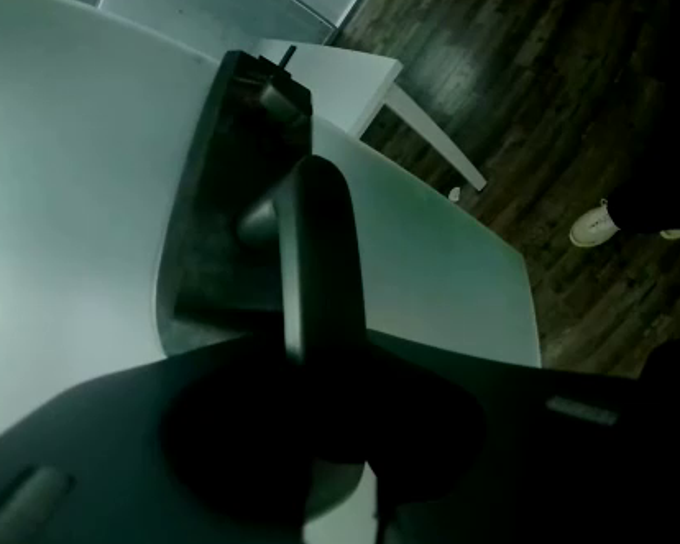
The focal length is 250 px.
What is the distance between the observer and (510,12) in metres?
0.697

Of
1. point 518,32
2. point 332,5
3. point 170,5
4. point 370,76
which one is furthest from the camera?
point 332,5

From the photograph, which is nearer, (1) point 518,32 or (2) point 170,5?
(1) point 518,32

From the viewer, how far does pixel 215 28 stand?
4.538 feet

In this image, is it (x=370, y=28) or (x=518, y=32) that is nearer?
(x=518, y=32)

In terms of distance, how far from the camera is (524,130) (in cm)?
78.3

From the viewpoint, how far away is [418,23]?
112.3 cm

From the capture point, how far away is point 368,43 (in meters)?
1.489

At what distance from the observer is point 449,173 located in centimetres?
104.3

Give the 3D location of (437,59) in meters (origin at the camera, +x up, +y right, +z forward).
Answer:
(1.180, 0.607, 1.052)

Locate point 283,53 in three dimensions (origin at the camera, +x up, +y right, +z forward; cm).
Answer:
(104.6, -26.5, 87.7)

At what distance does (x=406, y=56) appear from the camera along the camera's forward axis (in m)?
1.215

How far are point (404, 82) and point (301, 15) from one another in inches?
60.66

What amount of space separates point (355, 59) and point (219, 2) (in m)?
2.243

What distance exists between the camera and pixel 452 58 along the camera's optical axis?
0.982 metres

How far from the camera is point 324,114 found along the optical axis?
54.5 centimetres

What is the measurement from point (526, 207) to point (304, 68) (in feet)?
3.226

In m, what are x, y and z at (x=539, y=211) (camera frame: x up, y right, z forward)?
(0.184, 0.747, 0.779)

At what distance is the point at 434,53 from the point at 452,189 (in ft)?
2.966

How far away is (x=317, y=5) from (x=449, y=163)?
2236 mm

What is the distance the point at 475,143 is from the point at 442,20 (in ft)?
3.160

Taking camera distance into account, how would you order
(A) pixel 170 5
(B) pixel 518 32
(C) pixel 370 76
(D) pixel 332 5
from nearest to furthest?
(C) pixel 370 76 < (B) pixel 518 32 < (A) pixel 170 5 < (D) pixel 332 5

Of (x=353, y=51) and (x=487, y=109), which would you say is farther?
(x=487, y=109)
